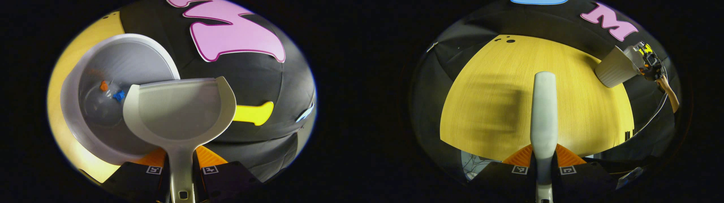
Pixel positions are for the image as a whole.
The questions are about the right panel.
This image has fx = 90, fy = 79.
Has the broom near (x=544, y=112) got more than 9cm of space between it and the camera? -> yes
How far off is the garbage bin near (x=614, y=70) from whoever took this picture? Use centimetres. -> 33.0cm
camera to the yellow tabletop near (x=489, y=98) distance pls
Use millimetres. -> 266mm
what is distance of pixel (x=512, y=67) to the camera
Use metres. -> 0.336m
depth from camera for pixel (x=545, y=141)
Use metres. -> 0.102m
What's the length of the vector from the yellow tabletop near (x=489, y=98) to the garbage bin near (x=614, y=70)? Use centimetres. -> 58.6cm
